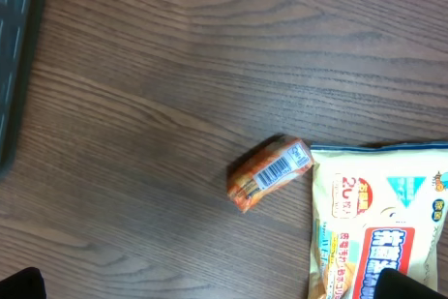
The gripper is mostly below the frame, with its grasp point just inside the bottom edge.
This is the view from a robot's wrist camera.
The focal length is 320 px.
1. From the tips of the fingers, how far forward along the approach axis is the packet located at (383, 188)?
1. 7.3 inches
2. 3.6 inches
1
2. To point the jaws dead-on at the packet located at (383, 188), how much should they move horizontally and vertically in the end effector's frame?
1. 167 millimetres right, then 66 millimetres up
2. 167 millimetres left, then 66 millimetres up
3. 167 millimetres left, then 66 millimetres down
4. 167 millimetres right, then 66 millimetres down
4
